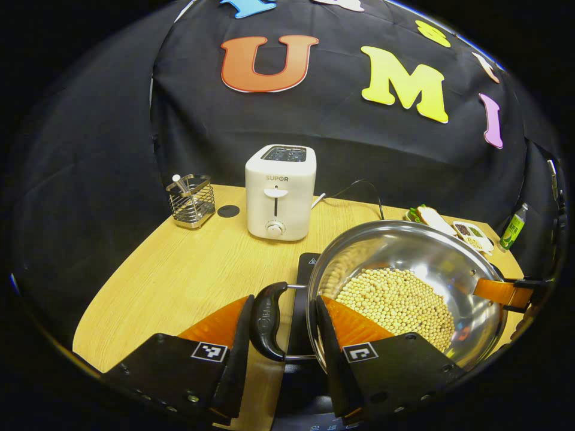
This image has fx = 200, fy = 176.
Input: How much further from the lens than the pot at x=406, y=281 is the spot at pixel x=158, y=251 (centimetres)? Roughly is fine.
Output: 9
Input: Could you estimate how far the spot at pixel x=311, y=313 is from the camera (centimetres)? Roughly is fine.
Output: 12
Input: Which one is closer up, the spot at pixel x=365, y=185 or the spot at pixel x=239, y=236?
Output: spot at pixel x=239, y=236
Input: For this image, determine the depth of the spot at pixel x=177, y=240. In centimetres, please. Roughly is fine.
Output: 33
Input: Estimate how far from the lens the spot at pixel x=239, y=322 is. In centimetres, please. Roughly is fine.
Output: 10
